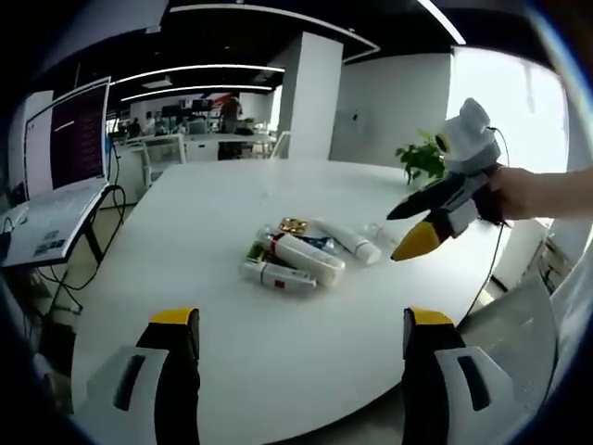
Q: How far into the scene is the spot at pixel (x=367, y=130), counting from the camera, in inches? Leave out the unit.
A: 115.3
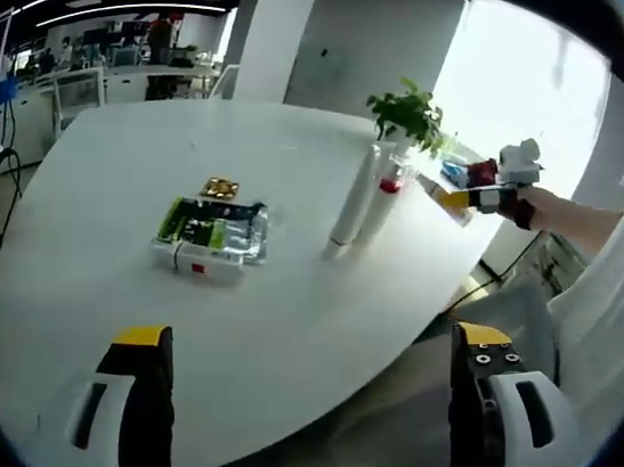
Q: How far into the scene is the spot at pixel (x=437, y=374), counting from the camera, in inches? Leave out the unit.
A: 9.5
